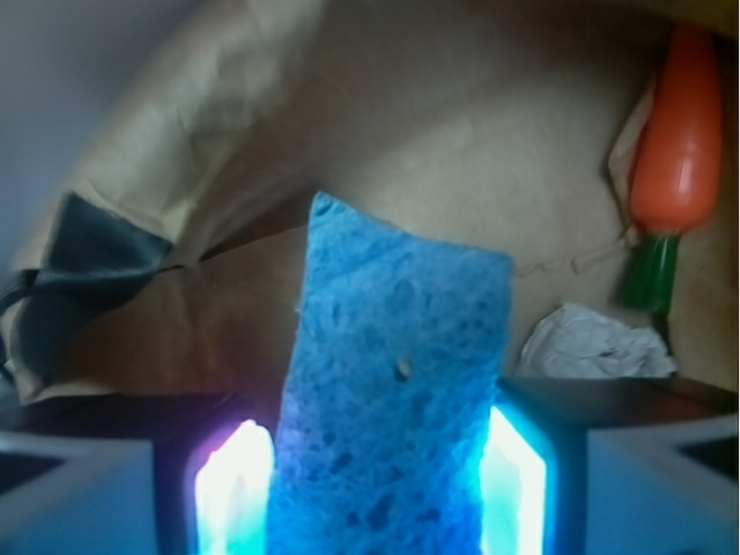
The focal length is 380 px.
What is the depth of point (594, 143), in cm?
15.0
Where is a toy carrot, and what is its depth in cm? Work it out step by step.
Position in the image: (679, 156)
Edges: (636, 163), (718, 177)
Span in the image = √((718 - 636)² + (177 - 163)²) = 83 px
True span ≈ 2.9 cm
Distance = focal length · true span / span in the image = 380 · 2.9 / 83 = 13.3 cm
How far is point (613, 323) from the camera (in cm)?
13.5
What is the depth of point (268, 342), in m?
0.180
